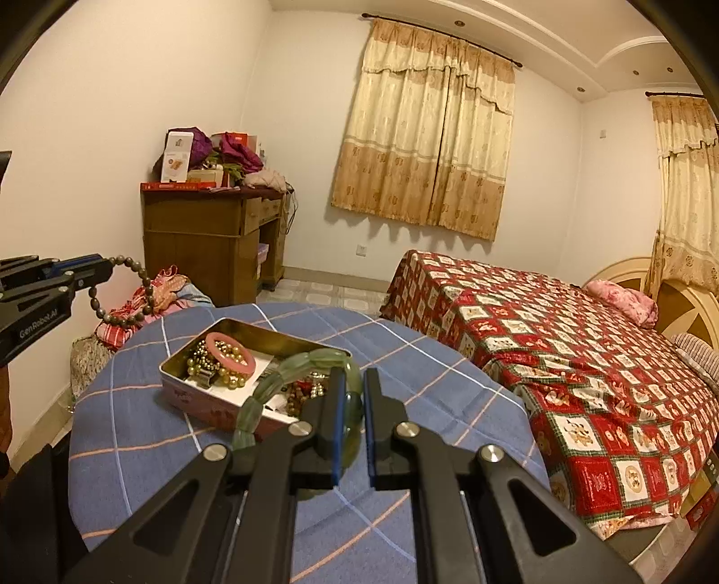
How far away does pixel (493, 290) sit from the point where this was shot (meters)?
0.999 m or so.

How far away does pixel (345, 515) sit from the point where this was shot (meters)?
0.190 m or so.

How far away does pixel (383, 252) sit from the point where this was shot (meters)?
2.424 m or so.

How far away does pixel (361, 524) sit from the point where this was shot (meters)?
0.183 m or so.

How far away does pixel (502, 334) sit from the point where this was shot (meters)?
0.602 m or so.

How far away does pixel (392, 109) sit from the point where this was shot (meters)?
1.846 m or so.

